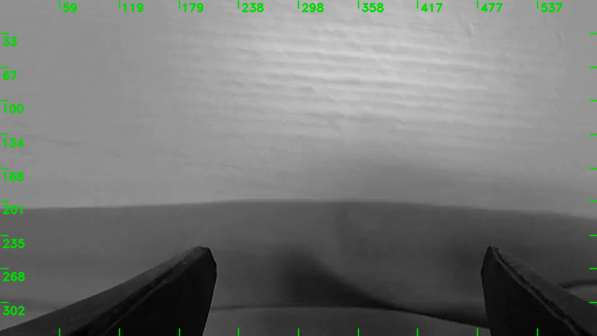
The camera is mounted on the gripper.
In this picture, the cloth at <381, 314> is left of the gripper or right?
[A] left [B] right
[B]
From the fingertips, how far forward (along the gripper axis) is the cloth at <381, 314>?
10 millimeters
